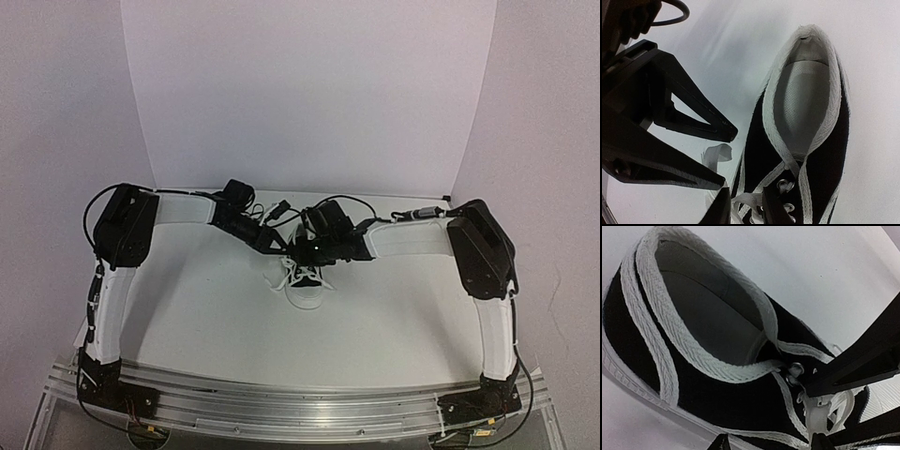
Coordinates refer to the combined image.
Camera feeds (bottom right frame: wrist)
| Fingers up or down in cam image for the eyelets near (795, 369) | up |
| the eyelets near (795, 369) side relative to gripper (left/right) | right |
